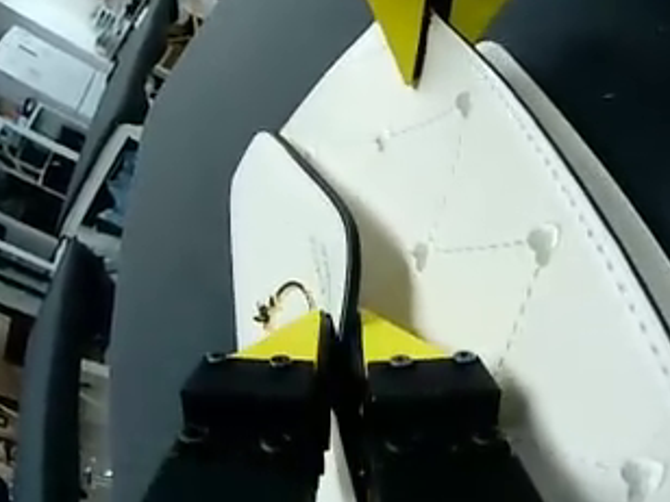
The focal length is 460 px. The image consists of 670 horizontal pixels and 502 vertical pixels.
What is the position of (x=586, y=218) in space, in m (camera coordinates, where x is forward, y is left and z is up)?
(0.088, -0.053, 0.005)

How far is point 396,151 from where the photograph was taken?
14.3 centimetres

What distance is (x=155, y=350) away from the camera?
37.5 cm

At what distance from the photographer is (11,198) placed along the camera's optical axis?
118.51 inches

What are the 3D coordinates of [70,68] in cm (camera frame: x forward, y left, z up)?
(395.5, 279.0, 176.4)

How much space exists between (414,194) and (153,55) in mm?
1829

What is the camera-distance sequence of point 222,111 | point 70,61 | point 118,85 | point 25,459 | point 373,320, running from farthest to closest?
point 70,61
point 118,85
point 25,459
point 222,111
point 373,320

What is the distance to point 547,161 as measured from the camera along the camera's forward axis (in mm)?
98

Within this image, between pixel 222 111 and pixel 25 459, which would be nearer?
pixel 222 111

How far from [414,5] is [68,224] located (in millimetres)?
1809

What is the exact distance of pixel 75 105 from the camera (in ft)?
12.200

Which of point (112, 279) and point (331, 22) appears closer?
point (331, 22)

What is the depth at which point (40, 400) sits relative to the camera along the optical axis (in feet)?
2.768

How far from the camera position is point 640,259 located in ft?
0.364

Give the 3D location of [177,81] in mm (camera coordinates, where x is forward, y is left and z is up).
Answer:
(676, 258, 265)

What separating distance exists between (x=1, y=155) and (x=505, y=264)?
171.21 inches

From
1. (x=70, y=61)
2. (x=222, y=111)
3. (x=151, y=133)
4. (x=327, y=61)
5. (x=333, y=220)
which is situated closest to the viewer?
(x=333, y=220)

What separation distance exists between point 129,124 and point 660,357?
1.489 metres

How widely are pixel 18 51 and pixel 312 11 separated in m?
4.810

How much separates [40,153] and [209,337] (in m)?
4.021

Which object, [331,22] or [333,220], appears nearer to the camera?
[333,220]

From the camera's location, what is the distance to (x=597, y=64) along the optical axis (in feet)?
0.456

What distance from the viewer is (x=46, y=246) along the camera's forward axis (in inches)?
108.14
